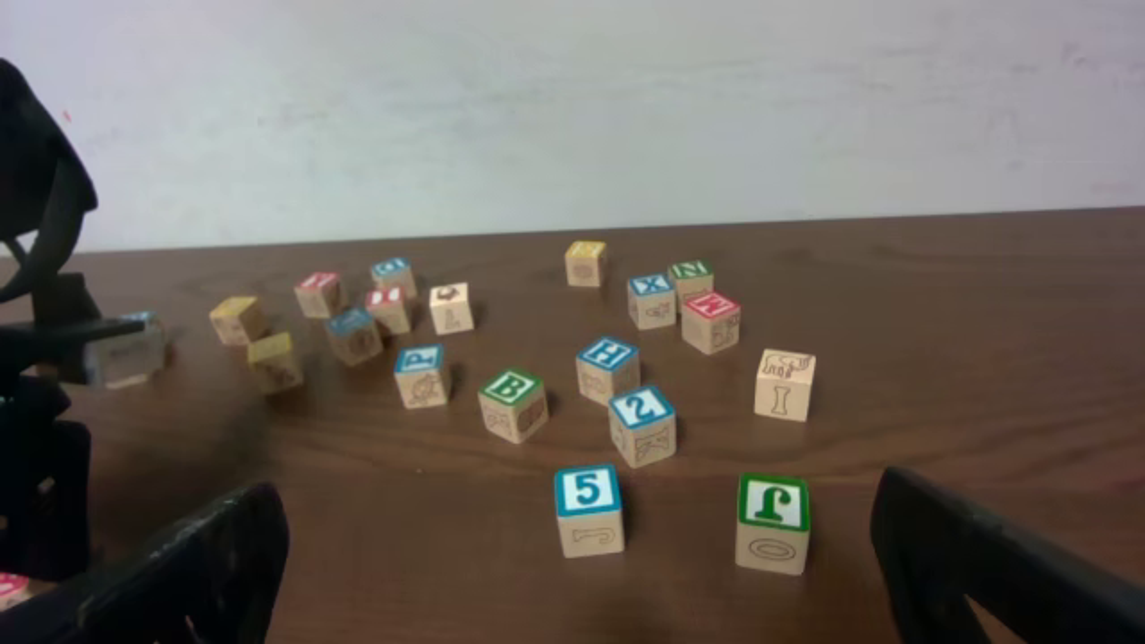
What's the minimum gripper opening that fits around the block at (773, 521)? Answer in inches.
1.2
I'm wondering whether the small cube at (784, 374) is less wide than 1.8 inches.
yes
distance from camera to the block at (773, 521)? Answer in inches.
9.8
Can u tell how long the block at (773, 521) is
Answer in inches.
1.6
